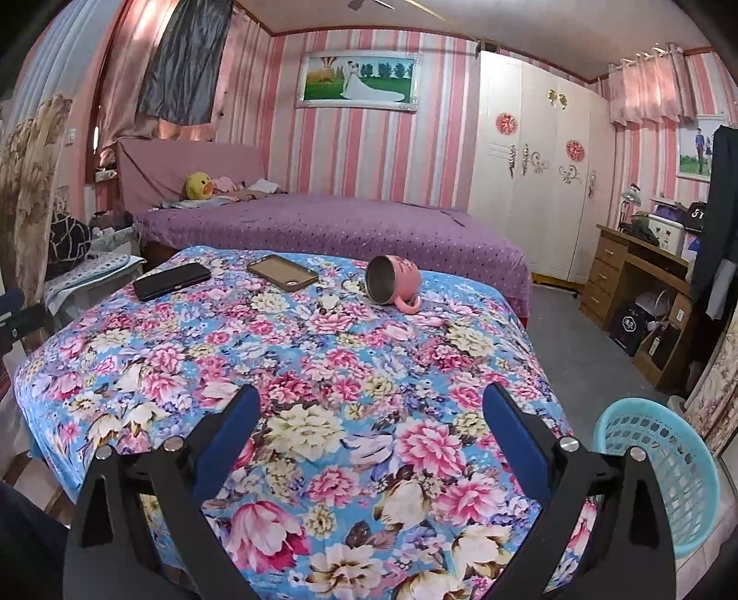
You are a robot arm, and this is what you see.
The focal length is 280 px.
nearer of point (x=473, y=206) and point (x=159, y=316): point (x=159, y=316)
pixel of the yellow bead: Not in frame
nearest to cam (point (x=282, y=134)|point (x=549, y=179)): point (x=549, y=179)
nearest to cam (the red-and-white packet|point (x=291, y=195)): Not in the image
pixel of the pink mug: (x=392, y=281)
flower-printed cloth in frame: Yes
